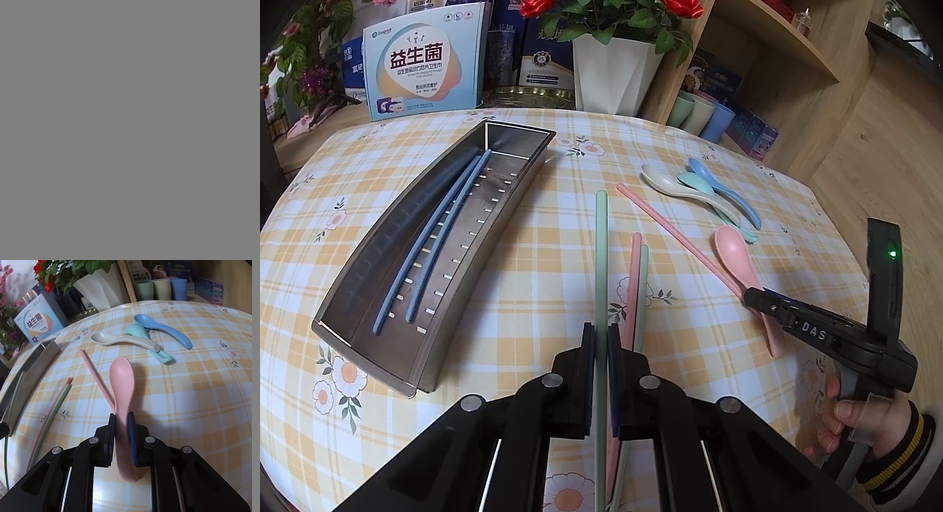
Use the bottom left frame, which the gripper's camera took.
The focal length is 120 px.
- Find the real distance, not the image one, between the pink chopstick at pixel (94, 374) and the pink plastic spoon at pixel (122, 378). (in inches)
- 2.6in
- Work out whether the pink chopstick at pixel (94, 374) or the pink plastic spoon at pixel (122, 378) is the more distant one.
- the pink chopstick
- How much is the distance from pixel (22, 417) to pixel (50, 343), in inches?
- 7.8in
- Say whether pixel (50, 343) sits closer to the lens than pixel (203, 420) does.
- nope
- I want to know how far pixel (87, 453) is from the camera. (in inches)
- 2.5in
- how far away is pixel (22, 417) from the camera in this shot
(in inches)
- 7.3in
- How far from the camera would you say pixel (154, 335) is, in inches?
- 8.4in
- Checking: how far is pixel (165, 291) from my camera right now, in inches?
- 12.4in
